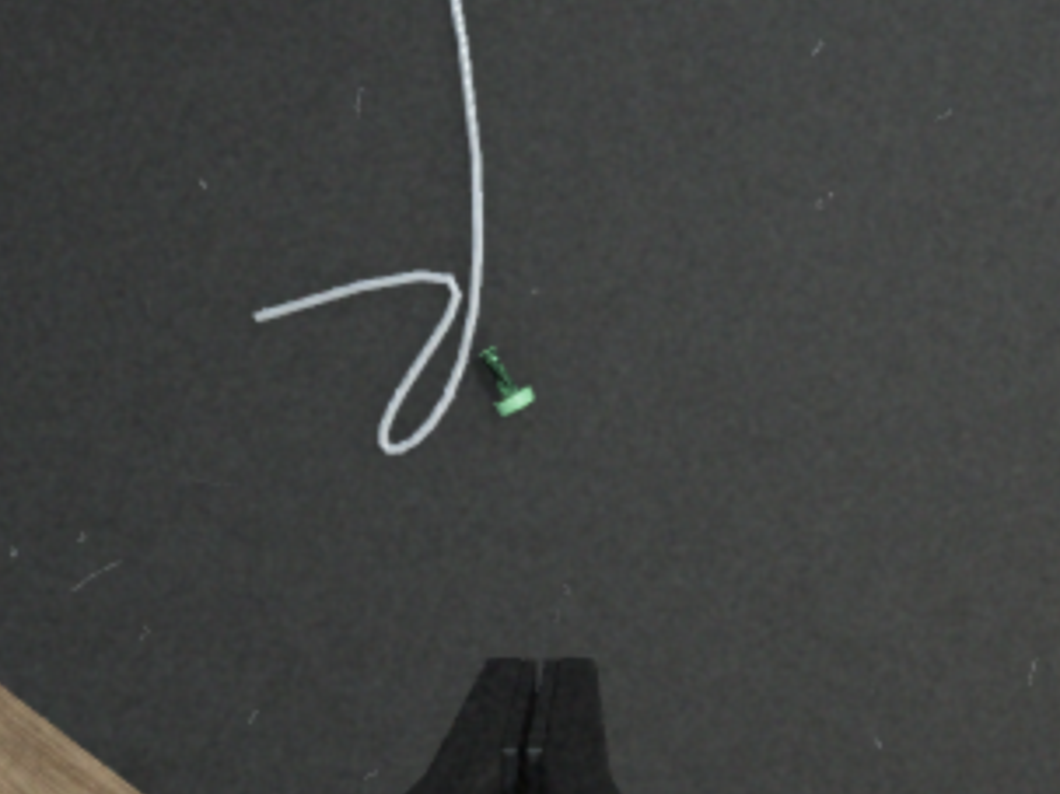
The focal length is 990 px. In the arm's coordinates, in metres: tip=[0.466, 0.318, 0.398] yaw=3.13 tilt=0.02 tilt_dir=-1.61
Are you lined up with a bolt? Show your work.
Bolt: at (505, 383)
Spot straight below the gripper: (608, 381)
Offset right in the picture ≈ -0.041 m
Offset up in the picture ≈ 0.002 m
Picture right, in the arm's axes = (cos(yaw), sin(yaw)) = (cos(3.13), sin(3.13)) = (-1.000, 0.012)
Picture up, in the arm's axes = (-sin(yaw), cos(yaw)) = (-0.012, -1.000)
Move = offset right · picture right + offset up · picture up = -0.041 · (-1.000, 0.012) + 0.002 · (-0.012, -1.000) = (0.041, -0.002) m
Goal = tip + move = (0.466, 0.318) + (0.041, -0.002) = (0.507, 0.316) m
Length of the move = √(0.041² + (-0.002)²) = 0.041 m
Lined up (within 0.02 m)? 0.041 ≥ 0.02, so no
